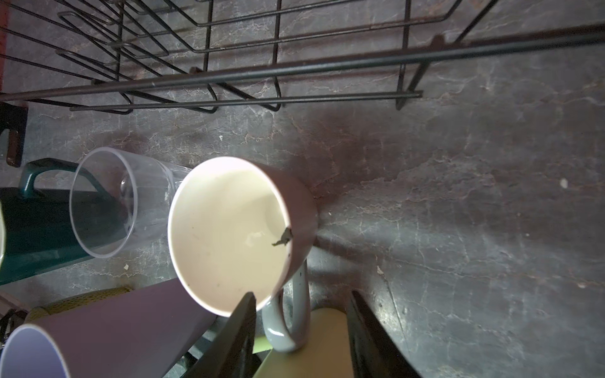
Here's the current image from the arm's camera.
The grey mug at pixel [229, 236] — depth? Answer in cm. Round it.
=> 17 centimeters
camera to the lilac tumbler at pixel [124, 320] distance pls
Answer in cm. Round it.
=> 15 centimeters
The grey mug at pixel [229, 236] to the lilac tumbler at pixel [124, 320], how far? Answer in cm. Round it.
=> 9 centimeters
Is point [362, 281] less than 30 centimeters from the camera? (yes/no)
=> yes
What's the as-the-crow-flies distance from point [362, 281] to point [107, 163]? Answer in cm. Round it.
=> 25 centimeters
What's the range from the camera to point [75, 146]? Answer in cm. Round it.
=> 33 centimeters
Is point [305, 105] in front of point [166, 254], as seen from the camera? (yes/no)
=> yes
